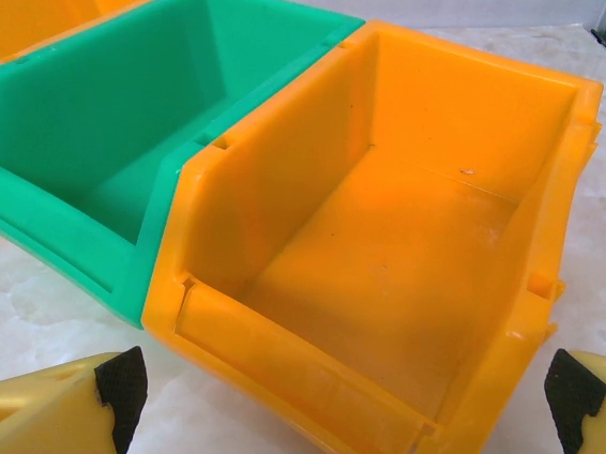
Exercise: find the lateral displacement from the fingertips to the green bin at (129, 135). 127 millimetres left or so.
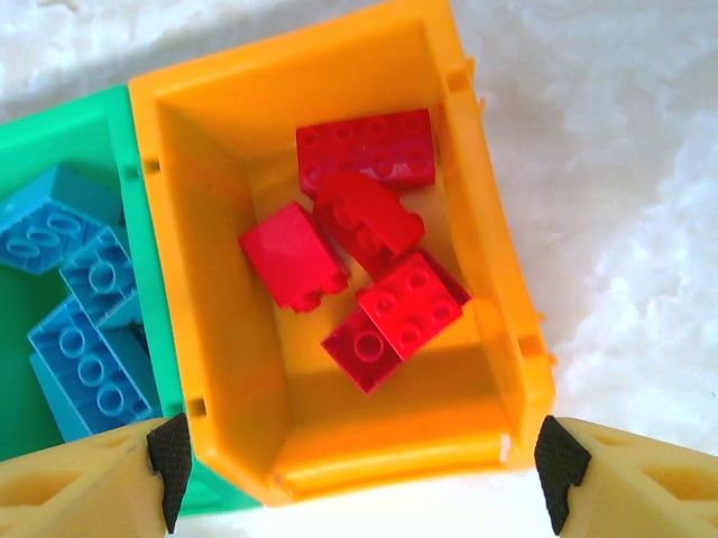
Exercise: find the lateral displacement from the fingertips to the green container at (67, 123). 112 millimetres left or so.
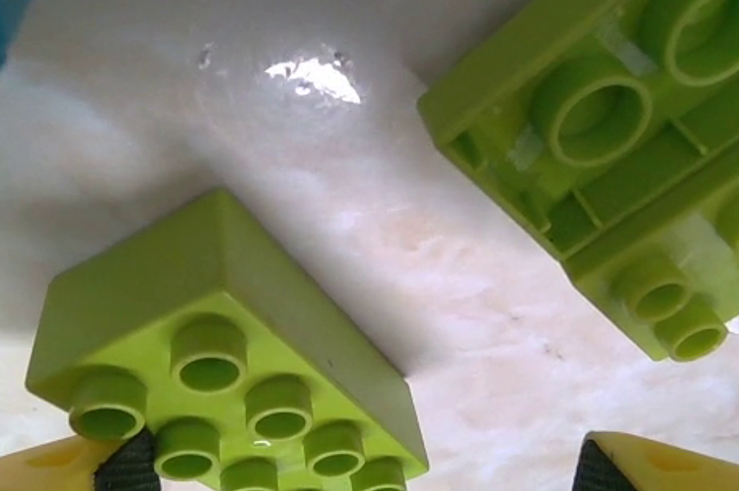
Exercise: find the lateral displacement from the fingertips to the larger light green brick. 41 millimetres right or so.
